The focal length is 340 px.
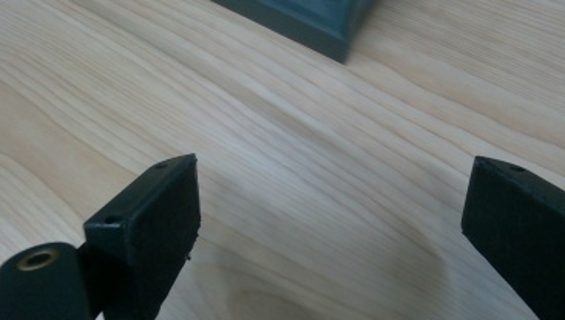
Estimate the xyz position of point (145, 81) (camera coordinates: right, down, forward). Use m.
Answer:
(-0.060, -0.035, 0.151)

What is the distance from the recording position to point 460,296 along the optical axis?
10.2cm

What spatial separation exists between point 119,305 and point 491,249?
0.085 meters

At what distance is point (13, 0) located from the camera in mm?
182

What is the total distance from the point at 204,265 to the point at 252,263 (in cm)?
1.6

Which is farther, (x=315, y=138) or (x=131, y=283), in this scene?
(x=315, y=138)

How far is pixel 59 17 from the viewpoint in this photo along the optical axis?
0.572ft

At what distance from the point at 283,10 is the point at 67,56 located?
103mm

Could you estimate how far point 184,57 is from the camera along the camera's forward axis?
157 mm

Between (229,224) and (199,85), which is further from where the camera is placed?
(199,85)

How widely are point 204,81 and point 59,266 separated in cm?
10.6

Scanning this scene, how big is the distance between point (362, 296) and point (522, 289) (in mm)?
45

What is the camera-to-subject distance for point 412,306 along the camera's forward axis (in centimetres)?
10.2

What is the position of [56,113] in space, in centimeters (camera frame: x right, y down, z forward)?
(-9.5, -1.9, 14.4)

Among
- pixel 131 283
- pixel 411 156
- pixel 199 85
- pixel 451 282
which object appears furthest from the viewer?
pixel 199 85

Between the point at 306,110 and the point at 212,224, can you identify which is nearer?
the point at 212,224

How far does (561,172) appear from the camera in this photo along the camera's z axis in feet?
0.395

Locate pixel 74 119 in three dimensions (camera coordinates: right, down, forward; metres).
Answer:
(-0.086, -0.017, 0.142)

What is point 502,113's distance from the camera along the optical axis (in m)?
0.134

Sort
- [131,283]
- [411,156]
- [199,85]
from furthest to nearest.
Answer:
[199,85] > [411,156] > [131,283]

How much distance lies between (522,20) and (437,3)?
42mm

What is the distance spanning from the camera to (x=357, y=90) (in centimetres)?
14.3

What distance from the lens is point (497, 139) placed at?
0.128 m
